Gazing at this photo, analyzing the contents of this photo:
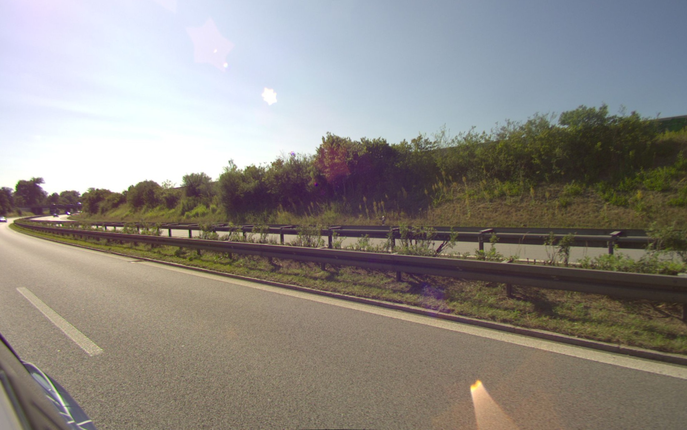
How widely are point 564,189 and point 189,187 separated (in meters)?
53.4

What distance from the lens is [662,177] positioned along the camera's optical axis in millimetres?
18485

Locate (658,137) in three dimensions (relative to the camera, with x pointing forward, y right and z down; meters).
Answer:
(20.97, 18.82, -4.35)

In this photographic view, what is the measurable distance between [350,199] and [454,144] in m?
10.1

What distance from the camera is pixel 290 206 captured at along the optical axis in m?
37.8

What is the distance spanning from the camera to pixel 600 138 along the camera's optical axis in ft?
69.9

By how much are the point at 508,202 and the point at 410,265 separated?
1901 cm

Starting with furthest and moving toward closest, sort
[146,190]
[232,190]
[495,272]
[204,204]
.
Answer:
1. [146,190]
2. [204,204]
3. [232,190]
4. [495,272]

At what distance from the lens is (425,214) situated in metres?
25.7

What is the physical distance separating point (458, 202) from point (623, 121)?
10.3 meters

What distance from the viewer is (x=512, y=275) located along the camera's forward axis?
5.13 metres

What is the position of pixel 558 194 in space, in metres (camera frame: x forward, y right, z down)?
(21.18, 13.05, -1.14)

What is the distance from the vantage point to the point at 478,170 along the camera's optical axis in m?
27.3

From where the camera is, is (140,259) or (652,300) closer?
(652,300)

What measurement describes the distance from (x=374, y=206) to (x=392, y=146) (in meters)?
6.21

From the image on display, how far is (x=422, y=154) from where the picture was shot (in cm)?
3099

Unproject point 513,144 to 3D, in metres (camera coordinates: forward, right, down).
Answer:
(24.54, 12.08, -4.64)

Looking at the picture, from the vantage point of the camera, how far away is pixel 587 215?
62.0 feet

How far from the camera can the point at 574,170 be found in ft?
72.2

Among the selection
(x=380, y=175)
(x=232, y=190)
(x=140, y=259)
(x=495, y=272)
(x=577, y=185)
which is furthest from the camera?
(x=232, y=190)

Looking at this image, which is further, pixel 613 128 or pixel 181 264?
pixel 613 128

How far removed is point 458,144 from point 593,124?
8.53m

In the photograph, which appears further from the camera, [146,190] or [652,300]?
[146,190]
